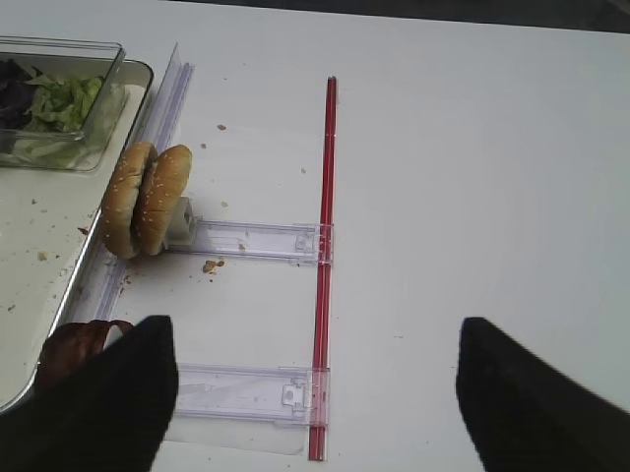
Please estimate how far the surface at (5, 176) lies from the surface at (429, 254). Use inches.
15.1 inches
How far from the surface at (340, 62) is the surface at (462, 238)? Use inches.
10.6 inches
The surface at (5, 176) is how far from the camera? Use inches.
17.2 inches
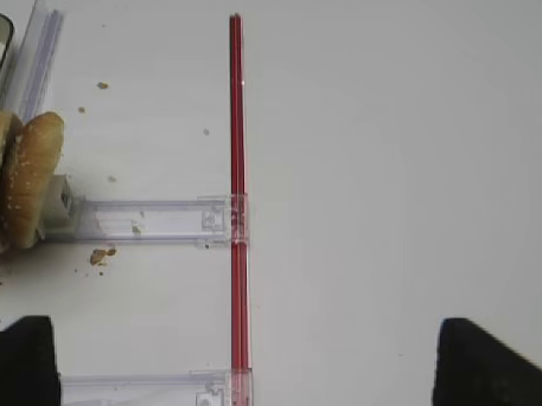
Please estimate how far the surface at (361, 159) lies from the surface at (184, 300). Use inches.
6.9 inches
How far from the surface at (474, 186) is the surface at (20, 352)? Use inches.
15.3 inches
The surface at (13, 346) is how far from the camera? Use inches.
3.9 inches
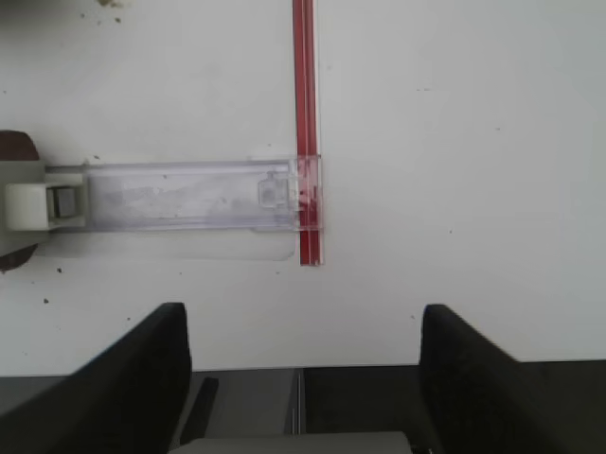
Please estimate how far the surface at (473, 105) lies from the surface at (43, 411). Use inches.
8.7 inches
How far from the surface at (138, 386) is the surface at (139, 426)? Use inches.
0.3 inches
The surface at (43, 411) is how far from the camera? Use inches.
2.8 inches
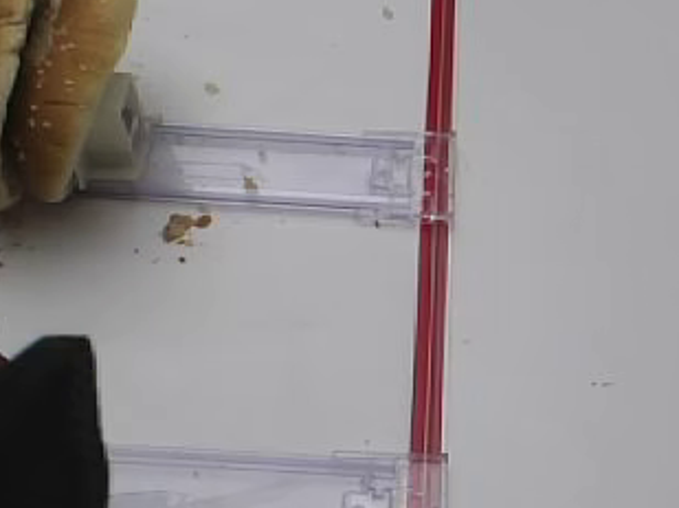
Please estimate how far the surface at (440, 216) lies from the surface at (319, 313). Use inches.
2.3 inches
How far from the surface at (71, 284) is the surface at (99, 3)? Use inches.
4.0 inches
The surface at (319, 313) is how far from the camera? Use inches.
15.1 inches
